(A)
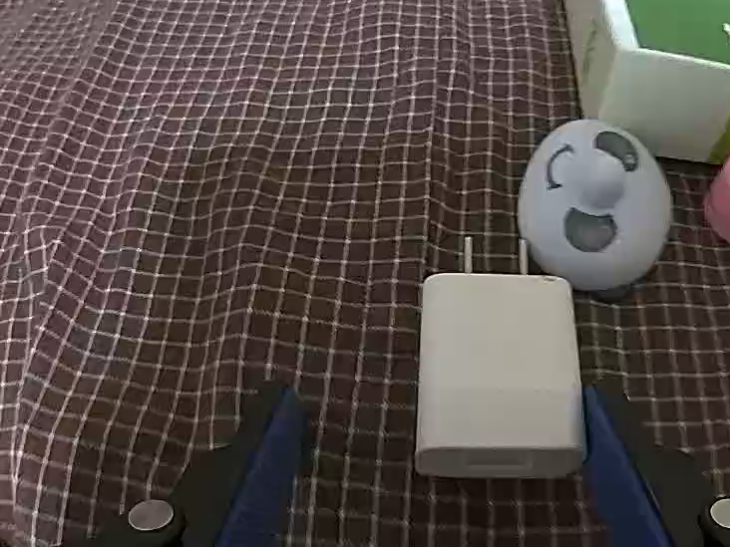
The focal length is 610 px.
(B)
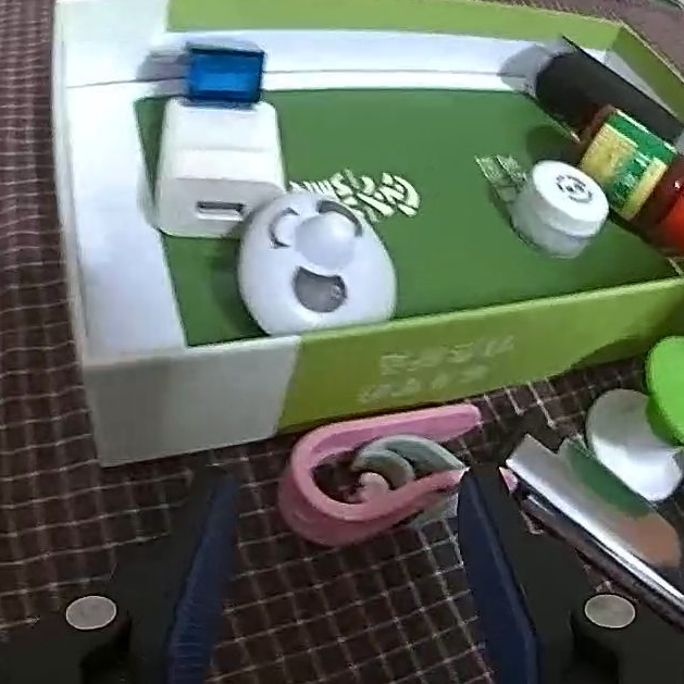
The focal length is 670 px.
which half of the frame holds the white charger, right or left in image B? Left.
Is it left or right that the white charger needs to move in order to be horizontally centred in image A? Left.
